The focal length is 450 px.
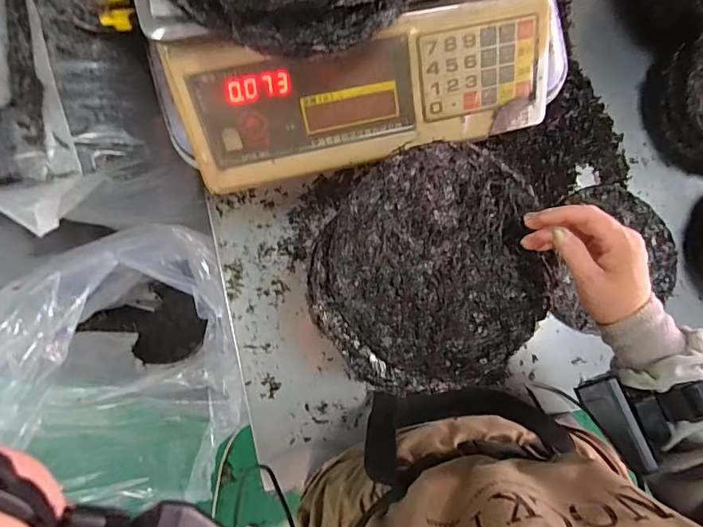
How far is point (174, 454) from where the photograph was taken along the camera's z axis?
0.908 metres

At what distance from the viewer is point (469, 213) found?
393 millimetres

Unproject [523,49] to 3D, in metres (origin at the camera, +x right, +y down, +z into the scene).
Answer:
(0.152, -0.188, 0.380)

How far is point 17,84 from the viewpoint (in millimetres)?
429

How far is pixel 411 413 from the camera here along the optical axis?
1.934 feet

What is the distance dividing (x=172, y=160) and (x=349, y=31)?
0.257m

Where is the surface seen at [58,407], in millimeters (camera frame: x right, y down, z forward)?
(-492, 243, 809)

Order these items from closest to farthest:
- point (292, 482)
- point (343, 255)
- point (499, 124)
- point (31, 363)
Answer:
point (343, 255), point (499, 124), point (31, 363), point (292, 482)

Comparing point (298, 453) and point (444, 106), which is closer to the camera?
point (444, 106)

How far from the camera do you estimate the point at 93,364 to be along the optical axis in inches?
37.02

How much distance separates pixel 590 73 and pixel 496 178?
1.174 ft

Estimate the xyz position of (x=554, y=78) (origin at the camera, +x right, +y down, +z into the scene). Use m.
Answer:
(0.218, -0.199, 0.461)

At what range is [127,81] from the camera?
0.460 m

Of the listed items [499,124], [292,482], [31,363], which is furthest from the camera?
[292,482]

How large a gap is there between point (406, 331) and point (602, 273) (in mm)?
159

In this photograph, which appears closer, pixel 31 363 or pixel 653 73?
pixel 31 363

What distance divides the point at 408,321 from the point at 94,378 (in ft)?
2.572

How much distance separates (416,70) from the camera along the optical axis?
38.1 cm

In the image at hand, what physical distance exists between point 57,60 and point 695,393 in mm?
592

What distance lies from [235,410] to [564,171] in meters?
0.579

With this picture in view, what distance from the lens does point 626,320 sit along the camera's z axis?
12.25 inches

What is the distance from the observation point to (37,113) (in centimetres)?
43.0

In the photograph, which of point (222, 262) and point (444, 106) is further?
point (222, 262)
